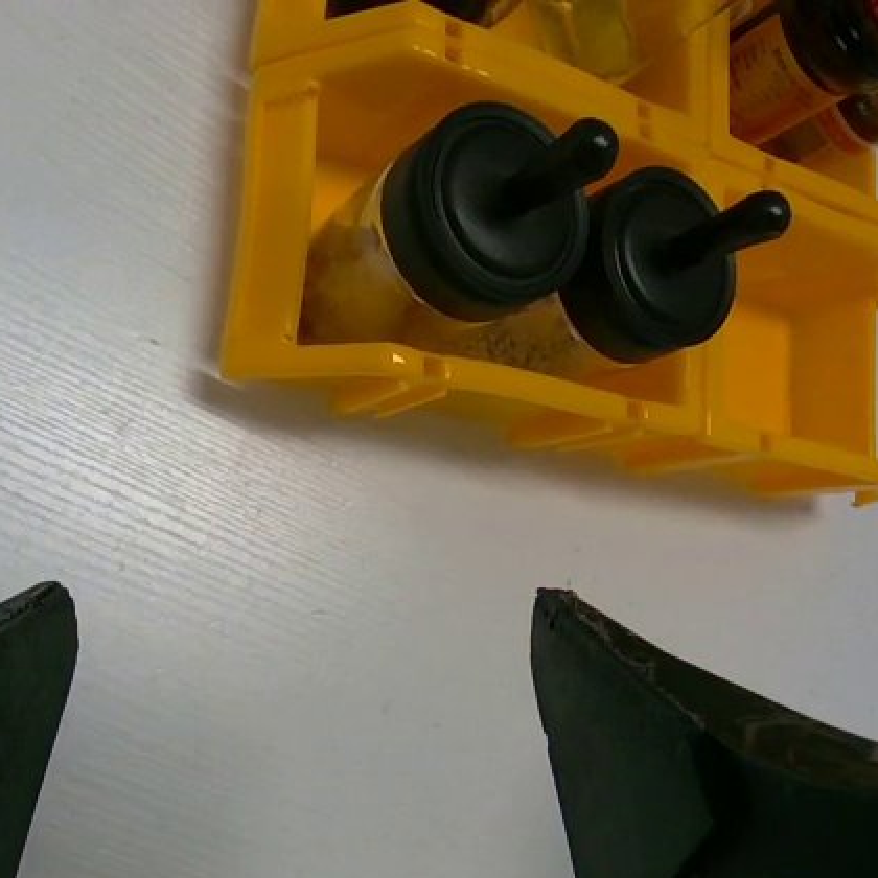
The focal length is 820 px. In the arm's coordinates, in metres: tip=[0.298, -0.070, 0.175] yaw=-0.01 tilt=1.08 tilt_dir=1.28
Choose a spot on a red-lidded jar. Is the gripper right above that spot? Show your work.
Red-lidded jar: at (807, 53)
Going straight down, the gripper lands at: (109, 607)
Gap right in the image ≈ 0.239 m
Gap up in the image ≈ 0.216 m
Image right, in the arm's axes = (cos(yaw), sin(yaw)) = (cos(-0.01), sin(-0.01)) = (1.000, -0.010)
Image up, in the arm's axes = (-sin(yaw), cos(yaw)) = (0.010, 1.000)
Move = gap right · image right + gap up · image up = 0.239 · (1.000, -0.010) + 0.216 · (0.010, 1.000) = (0.241, 0.214) m
Target = tip + move = (0.298, -0.070) + (0.241, 0.214) = (0.539, 0.144) m
Length of the move = √(0.241² + 0.214²) = 0.322 m
Lined up (within 0.02 m)? 0.322 ≥ 0.02, so no
